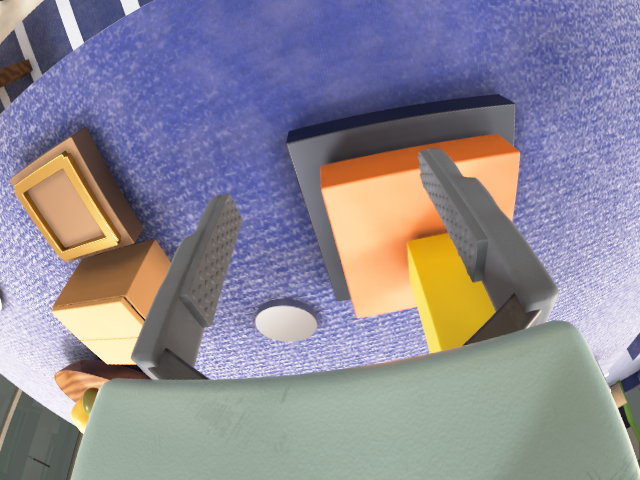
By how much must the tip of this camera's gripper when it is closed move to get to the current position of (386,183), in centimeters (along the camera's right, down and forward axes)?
(4.9, -2.1, 10.8)

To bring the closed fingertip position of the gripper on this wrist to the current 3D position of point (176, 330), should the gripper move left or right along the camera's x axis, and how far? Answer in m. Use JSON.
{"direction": "left", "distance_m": 0.043}

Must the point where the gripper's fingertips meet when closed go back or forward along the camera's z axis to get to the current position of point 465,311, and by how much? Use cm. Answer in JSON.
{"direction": "forward", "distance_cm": 6.3}

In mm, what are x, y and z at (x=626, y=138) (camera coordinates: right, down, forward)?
(425, -141, 281)

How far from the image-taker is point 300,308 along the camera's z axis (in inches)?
17.62

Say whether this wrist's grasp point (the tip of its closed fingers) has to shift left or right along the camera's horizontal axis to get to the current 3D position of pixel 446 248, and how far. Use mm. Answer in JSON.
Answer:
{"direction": "right", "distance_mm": 100}

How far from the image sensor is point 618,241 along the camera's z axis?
40.0cm

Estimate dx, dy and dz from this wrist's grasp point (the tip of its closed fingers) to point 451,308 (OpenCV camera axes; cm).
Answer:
(8.7, 6.9, 6.9)

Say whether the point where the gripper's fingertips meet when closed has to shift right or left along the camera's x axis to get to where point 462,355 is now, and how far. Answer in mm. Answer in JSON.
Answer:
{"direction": "right", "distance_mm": 17}

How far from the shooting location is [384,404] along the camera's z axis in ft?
0.12

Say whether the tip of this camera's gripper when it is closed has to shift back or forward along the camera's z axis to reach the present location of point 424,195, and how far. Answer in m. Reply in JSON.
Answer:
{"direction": "forward", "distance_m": 0.115}

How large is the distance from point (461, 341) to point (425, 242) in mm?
98

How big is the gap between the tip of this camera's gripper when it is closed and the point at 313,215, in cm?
18.7

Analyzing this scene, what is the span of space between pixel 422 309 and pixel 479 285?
50 mm

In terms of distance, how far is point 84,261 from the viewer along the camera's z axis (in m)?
0.39

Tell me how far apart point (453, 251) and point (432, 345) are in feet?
0.25

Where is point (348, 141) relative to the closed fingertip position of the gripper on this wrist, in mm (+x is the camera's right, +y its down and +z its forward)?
(23, -64, 137)

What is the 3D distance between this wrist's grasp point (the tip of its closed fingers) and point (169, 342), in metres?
0.09

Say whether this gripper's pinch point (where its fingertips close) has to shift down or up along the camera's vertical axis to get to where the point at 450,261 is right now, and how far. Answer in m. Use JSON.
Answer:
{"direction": "down", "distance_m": 0.039}

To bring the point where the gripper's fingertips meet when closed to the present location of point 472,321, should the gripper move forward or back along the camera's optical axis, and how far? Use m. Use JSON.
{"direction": "forward", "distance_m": 0.056}
